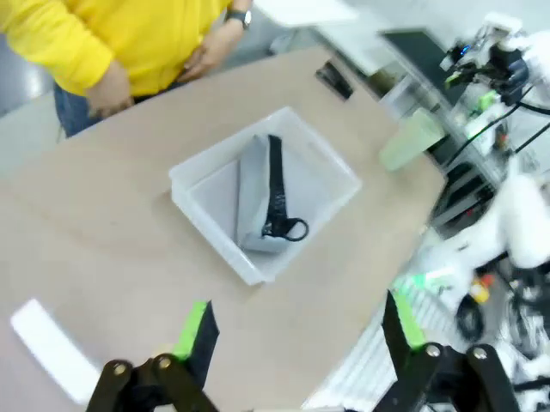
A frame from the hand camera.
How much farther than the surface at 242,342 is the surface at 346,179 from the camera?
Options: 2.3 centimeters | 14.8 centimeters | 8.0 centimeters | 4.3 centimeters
14.8 centimeters
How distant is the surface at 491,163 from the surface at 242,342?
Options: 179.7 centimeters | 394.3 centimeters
179.7 centimeters
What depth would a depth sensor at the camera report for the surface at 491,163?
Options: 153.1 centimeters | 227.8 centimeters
153.1 centimeters
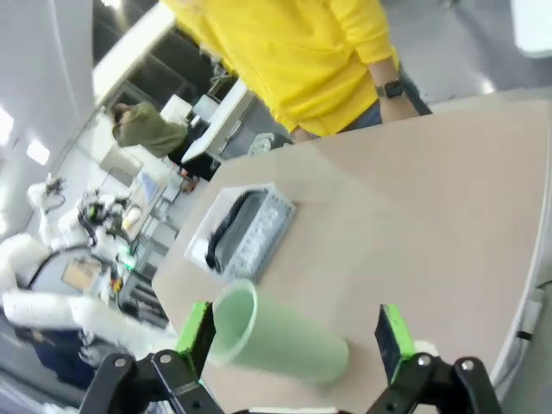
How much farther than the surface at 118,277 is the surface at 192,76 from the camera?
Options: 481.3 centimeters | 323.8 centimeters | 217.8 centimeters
323.8 centimeters
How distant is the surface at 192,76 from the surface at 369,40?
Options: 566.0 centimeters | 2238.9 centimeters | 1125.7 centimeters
566.0 centimeters
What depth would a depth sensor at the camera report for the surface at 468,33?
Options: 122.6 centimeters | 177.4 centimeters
177.4 centimeters
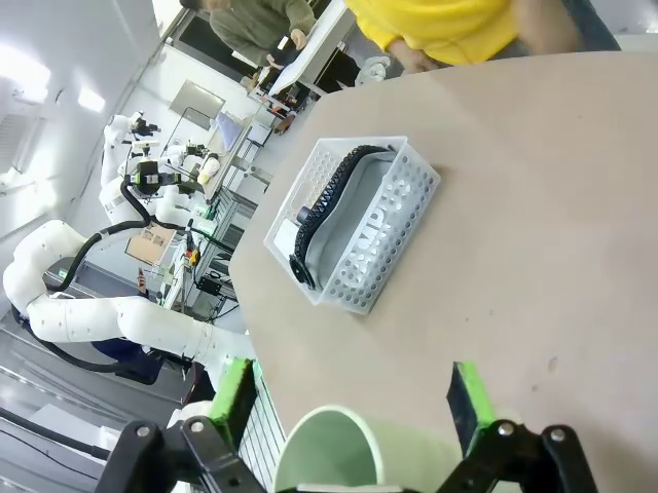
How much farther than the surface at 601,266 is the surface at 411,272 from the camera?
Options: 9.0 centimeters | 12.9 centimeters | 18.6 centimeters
18.6 centimeters
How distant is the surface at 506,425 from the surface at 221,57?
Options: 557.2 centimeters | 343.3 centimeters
557.2 centimeters
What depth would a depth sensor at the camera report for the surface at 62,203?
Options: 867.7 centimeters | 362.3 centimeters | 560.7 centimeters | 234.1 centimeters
362.3 centimeters
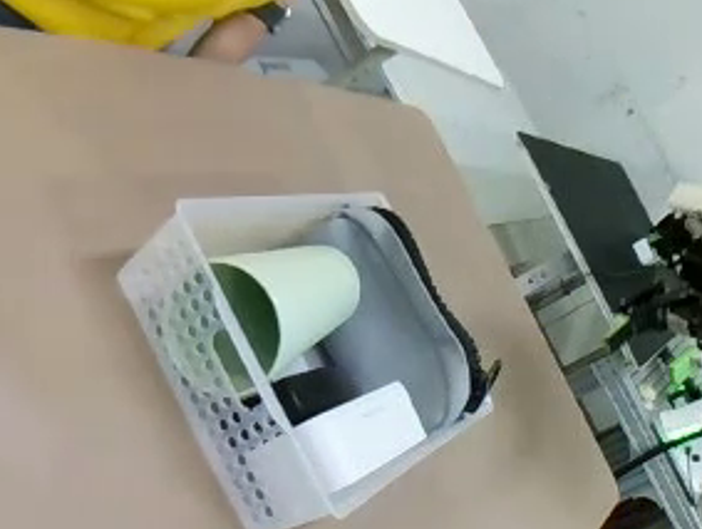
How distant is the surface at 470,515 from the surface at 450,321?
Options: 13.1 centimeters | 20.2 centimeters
20.2 centimeters
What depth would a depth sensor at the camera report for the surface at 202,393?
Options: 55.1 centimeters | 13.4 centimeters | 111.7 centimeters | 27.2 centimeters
55.1 centimeters
